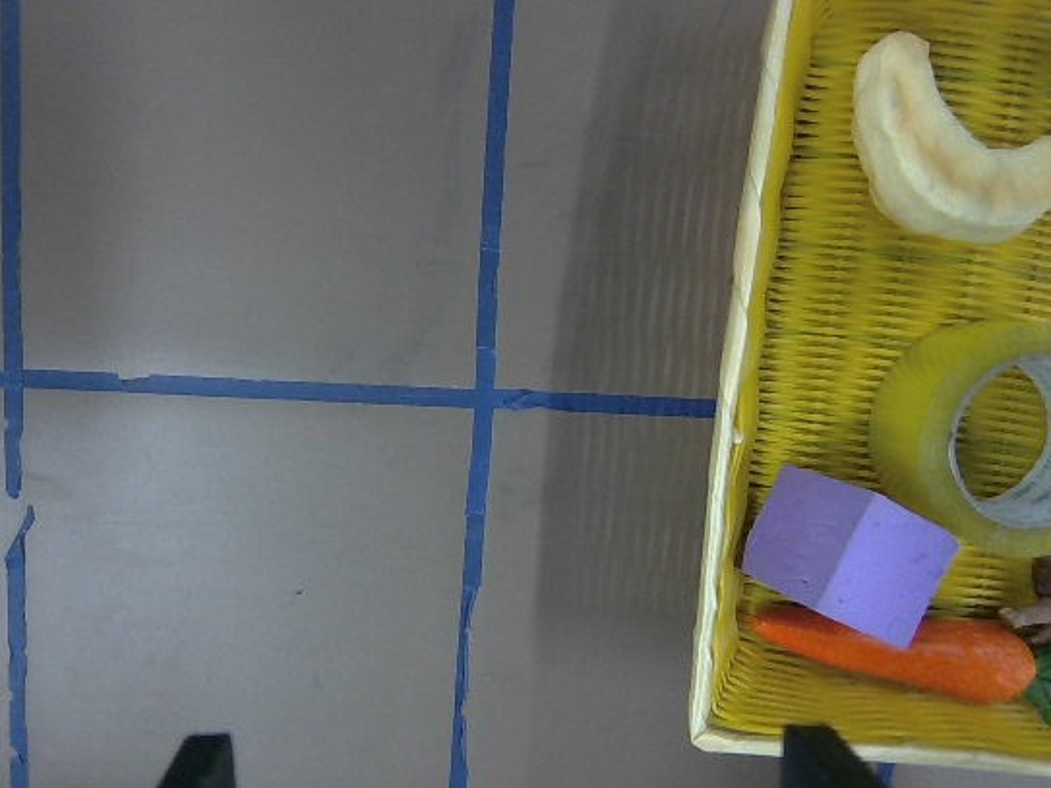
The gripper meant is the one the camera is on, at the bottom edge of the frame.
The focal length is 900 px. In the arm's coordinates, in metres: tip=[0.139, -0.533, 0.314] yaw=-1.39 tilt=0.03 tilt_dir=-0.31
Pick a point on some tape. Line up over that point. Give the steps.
Tape: at (924, 399)
Going straight down, the gripper lands at: (456, 484)
Error right in the image: about 0.224 m
Error up in the image: about 0.045 m
Image right, in the arm's axes = (cos(yaw), sin(yaw)) = (cos(-1.39), sin(-1.39)) = (0.180, -0.984)
Image up, in the arm's axes = (-sin(yaw), cos(yaw)) = (0.984, 0.180)
Move = error right * image right + error up * image up = 0.224 * (0.180, -0.984) + 0.045 * (0.984, 0.180) = (0.085, -0.212) m
Target = tip + move = (0.139, -0.533) + (0.085, -0.212) = (0.224, -0.745) m
Distance to move = sqrt(0.085^2 + (-0.212)^2) = 0.228 m
Already lined up (within 0.02 m)? 0.228 >= 0.02, so no
